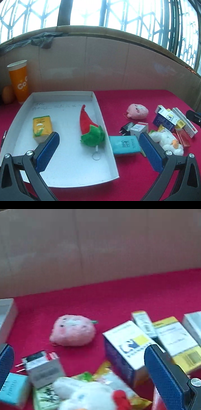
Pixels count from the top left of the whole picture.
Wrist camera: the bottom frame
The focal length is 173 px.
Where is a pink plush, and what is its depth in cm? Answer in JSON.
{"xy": [74, 330], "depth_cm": 27.6}
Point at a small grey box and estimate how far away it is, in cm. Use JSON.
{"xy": [45, 370], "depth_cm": 22.1}
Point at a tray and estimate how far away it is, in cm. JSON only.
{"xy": [3, 326], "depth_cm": 31.8}
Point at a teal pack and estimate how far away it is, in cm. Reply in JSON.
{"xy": [14, 389], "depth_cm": 20.3}
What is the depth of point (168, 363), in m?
0.083
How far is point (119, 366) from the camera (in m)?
0.222
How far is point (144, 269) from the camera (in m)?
0.472
